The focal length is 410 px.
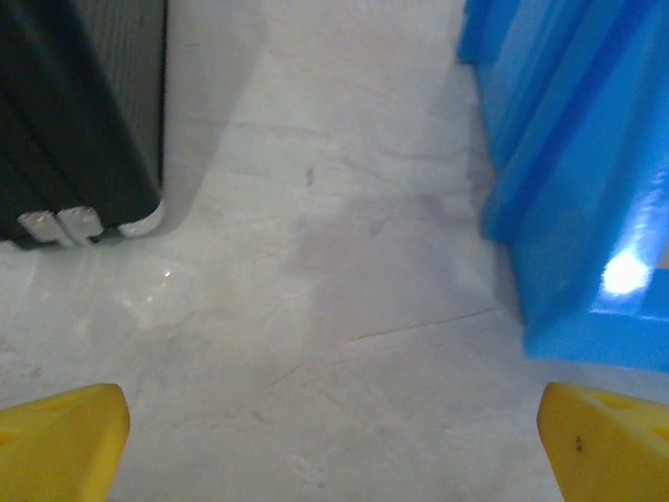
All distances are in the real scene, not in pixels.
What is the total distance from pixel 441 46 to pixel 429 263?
171 mm

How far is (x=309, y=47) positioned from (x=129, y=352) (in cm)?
20.9

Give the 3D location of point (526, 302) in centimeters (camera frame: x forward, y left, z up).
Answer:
(14.9, -7.2, -1.8)

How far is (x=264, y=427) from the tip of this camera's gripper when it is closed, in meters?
0.046

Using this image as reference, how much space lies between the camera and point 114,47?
0.412 ft

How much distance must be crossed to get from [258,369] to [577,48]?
5.53 inches

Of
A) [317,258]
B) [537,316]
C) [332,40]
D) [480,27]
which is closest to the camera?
[537,316]

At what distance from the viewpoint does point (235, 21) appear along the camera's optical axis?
274 mm

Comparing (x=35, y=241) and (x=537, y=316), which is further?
(x=35, y=241)

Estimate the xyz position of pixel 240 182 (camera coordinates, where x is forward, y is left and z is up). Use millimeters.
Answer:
(189, 40, 32)

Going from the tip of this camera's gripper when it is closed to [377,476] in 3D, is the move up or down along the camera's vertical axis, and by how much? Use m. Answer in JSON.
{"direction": "down", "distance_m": 0.032}

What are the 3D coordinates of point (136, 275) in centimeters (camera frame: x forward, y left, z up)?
(15.9, 7.5, -0.9)

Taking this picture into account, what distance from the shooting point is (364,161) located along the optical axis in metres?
0.199

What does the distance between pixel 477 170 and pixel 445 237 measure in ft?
0.153

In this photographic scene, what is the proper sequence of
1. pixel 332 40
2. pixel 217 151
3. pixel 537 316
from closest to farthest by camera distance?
pixel 537 316 < pixel 217 151 < pixel 332 40

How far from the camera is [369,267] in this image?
0.164 m

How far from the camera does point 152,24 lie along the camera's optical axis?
202 mm

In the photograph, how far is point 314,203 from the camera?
183mm

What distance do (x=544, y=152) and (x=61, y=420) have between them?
0.492 feet

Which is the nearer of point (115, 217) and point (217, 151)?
point (115, 217)

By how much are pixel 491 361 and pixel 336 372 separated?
55 millimetres

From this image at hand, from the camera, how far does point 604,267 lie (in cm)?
9.3

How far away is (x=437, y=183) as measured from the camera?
7.59 inches

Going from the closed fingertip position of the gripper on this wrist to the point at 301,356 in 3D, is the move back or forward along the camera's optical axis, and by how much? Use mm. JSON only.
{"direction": "forward", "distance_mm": 50}

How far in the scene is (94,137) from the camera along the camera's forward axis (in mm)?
116

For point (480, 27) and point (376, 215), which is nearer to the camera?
point (376, 215)

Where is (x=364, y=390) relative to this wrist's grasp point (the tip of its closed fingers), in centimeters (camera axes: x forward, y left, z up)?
(4.4, -1.1, -1.1)
